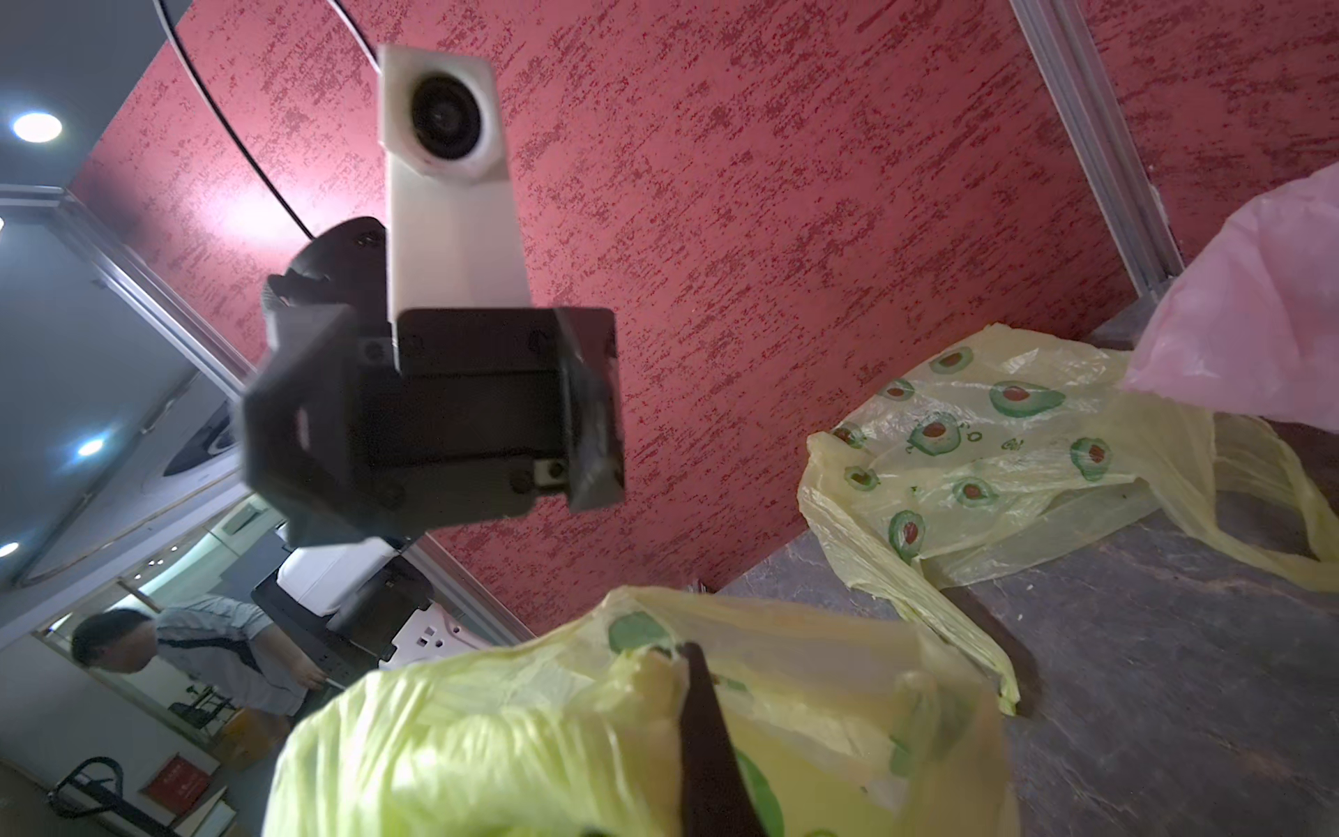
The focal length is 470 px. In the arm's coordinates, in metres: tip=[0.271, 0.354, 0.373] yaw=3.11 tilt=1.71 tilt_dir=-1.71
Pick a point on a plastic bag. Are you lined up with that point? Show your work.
Plastic bag: pixel (507, 739)
Spot straight below the gripper: below the picture
Offset right in the picture ≈ -0.006 m
Offset up in the picture ≈ -0.027 m (measured in the arm's xy plane; from this camera angle, the point appears above the landing spot)
Picture right, in the arm's axes = (cos(yaw), sin(yaw)) = (cos(3.11), sin(3.11)) = (-1.000, 0.032)
Picture up, in the arm's axes = (-sin(yaw), cos(yaw)) = (-0.032, -1.000)
Move = offset right × picture right + offset up × picture up = -0.006 × (-1.000, 0.032) + (-0.027) × (-0.032, -1.000) = (0.007, 0.027) m
Goal = tip + move = (0.271, 0.354) + (0.007, 0.027) = (0.278, 0.381) m
Length of the move = √(0.007² + 0.027²) = 0.028 m
Lined up (within 0.02 m)? 0.028 ≥ 0.02, so no
